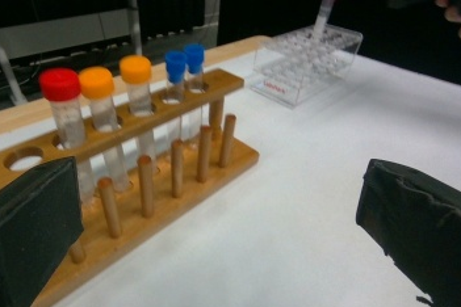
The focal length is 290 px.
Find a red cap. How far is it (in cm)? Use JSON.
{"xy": [59, 81], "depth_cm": 16.1}
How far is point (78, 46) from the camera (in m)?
2.03
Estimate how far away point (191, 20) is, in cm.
254.2
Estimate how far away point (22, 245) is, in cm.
6.4
